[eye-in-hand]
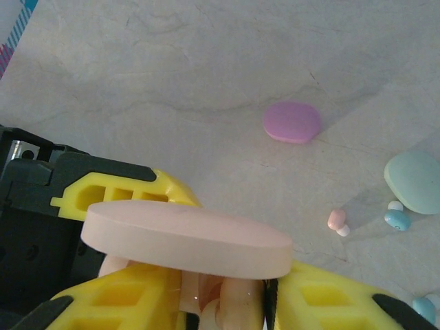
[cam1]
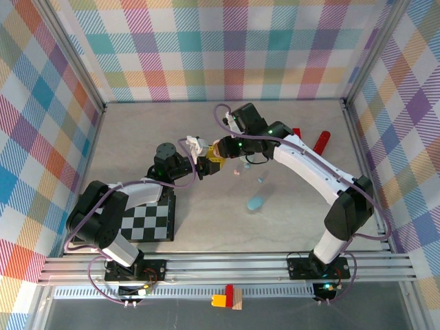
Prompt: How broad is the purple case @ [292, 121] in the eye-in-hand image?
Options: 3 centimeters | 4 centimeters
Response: 4 centimeters

